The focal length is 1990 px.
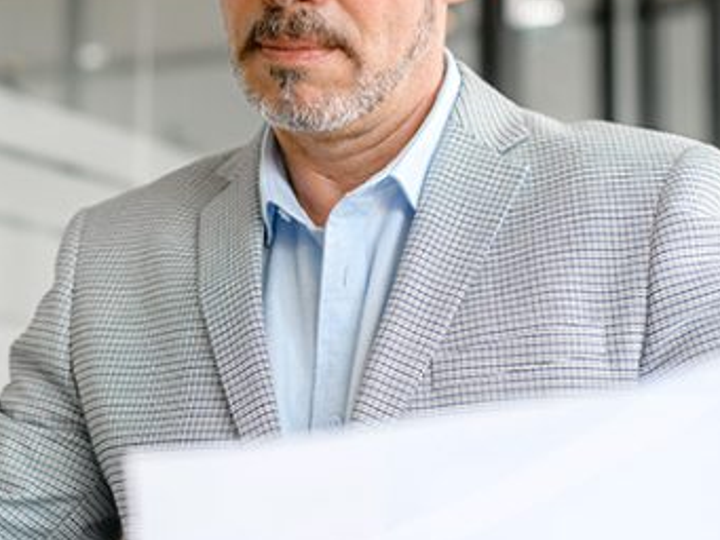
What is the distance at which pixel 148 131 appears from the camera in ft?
15.1

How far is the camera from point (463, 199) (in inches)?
65.6

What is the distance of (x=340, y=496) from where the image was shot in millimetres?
708

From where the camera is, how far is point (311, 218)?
180 cm

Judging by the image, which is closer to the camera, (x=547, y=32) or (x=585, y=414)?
(x=585, y=414)

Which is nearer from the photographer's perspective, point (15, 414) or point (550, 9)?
point (15, 414)

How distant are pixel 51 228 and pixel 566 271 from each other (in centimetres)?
268

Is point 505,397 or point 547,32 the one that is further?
point 547,32

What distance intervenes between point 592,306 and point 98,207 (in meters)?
0.50

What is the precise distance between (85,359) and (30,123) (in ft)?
8.01

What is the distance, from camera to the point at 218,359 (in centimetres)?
164

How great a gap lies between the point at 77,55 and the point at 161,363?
2.69 m

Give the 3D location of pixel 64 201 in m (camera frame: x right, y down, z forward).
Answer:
(-0.63, -0.15, 4.21)

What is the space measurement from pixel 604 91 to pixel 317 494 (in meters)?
6.54

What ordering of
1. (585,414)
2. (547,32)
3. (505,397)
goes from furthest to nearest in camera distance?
1. (547,32)
2. (505,397)
3. (585,414)

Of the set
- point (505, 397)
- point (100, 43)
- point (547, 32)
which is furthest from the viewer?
point (547, 32)

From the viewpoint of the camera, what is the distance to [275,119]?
5.64 ft

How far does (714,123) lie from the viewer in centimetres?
712

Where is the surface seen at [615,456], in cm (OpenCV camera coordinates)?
(9, 7, 71)

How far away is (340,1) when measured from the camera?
1686 mm

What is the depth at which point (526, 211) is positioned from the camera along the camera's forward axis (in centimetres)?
165

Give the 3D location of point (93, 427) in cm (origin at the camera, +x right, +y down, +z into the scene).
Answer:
(-23, 13, 168)

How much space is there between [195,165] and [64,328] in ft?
0.69
